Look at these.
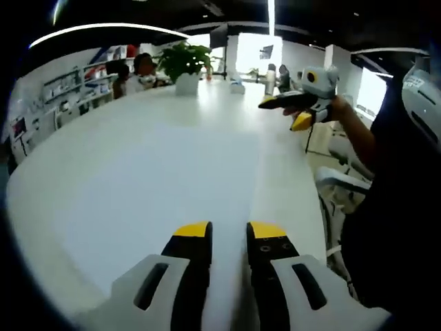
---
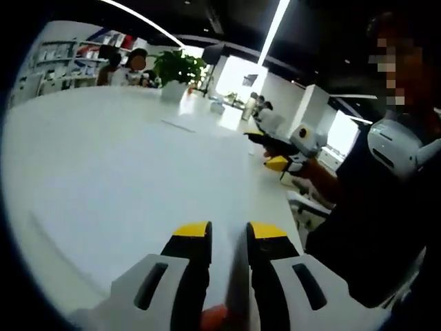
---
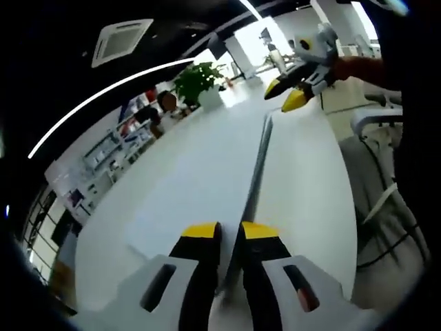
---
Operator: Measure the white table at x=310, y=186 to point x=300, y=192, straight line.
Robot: That's roughly 12 mm.
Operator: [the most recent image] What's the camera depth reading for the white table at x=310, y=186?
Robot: Depth: 125 mm.
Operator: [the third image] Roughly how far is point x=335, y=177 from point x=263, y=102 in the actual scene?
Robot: Estimated: 370 mm.
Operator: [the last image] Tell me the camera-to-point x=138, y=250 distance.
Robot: 142 mm from the camera.
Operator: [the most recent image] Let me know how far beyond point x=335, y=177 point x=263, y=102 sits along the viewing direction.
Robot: About 312 mm further away.
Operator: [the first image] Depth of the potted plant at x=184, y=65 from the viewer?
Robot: Maybe 624 mm.
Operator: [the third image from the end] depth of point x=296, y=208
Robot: I'd say 166 mm.
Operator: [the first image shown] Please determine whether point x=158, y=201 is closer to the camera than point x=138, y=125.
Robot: Yes.
